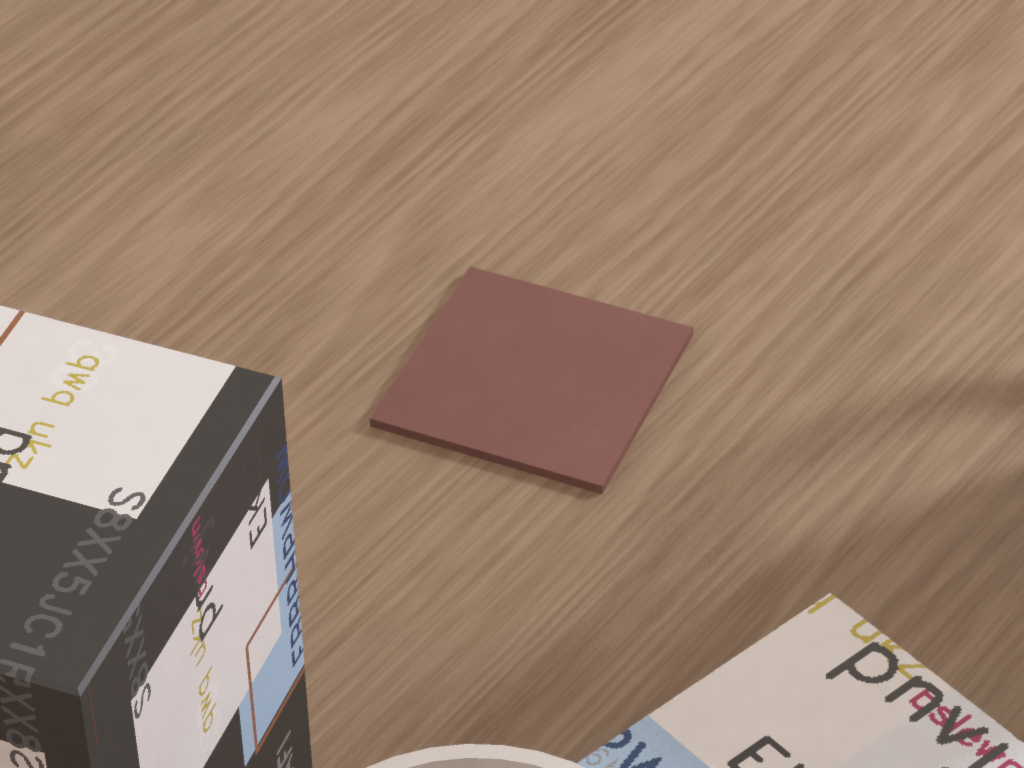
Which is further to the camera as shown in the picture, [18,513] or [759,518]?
[759,518]

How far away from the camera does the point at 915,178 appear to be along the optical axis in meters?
0.799

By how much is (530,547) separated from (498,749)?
17.2 centimetres

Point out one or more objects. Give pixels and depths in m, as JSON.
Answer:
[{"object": "tile", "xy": [533, 379], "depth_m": 0.743}]

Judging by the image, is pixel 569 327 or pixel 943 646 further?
pixel 569 327

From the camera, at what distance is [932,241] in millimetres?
781

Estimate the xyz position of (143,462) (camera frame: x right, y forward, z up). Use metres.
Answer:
(-0.060, 0.534, -0.013)

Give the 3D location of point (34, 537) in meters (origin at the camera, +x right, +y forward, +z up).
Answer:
(-0.076, 0.521, -0.024)

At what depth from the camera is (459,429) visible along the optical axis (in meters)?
0.732

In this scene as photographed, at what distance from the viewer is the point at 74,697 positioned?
0.498m

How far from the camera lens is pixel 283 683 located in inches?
23.20

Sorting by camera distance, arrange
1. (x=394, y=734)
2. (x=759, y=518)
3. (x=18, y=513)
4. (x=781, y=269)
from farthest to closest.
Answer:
(x=781, y=269), (x=759, y=518), (x=394, y=734), (x=18, y=513)

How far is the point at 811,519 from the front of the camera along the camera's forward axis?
71.4cm

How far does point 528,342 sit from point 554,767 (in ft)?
0.751

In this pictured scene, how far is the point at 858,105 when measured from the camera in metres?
0.820

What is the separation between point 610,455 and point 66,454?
212 millimetres

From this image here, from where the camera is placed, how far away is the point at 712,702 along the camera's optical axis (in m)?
0.638

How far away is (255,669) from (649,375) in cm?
19.5
